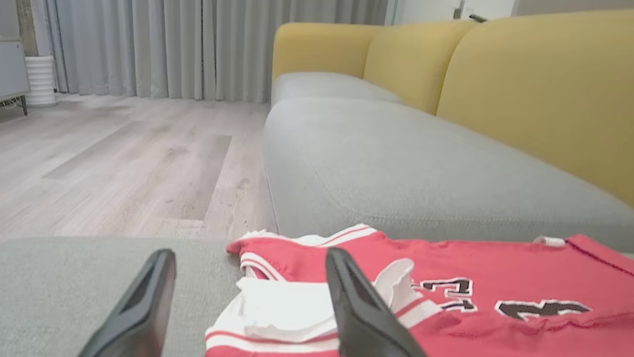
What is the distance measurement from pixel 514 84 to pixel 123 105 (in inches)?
110.52

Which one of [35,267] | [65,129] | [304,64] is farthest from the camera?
[304,64]

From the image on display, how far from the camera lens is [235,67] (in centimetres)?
349.0

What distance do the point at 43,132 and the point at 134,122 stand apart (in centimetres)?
57.5

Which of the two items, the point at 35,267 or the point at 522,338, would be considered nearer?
the point at 522,338

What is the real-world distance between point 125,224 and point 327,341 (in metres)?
1.072

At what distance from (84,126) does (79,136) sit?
0.812 ft

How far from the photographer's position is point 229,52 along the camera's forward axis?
344.2 cm

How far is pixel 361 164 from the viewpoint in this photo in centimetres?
71.3

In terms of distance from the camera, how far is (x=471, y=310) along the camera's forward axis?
0.919 feet

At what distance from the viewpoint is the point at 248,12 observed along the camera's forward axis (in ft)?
11.064

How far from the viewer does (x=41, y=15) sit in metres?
3.035

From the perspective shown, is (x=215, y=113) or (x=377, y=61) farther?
(x=215, y=113)

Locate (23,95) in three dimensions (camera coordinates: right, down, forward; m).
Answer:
(-1.951, -0.584, 2.284)

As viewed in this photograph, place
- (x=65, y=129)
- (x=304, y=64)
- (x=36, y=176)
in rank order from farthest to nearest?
(x=304, y=64), (x=65, y=129), (x=36, y=176)

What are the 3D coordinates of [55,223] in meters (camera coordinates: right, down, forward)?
(-0.817, 0.131, 1.050)

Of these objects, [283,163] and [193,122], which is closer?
[283,163]

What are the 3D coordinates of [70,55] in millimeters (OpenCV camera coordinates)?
(-2220, -1144, 3219)

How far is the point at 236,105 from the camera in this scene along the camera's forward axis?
10.861 ft

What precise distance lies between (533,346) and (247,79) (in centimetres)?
352.6

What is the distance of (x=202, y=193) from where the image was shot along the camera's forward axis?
1407mm

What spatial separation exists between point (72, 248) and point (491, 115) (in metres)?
1.237

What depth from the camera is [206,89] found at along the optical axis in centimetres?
350.1
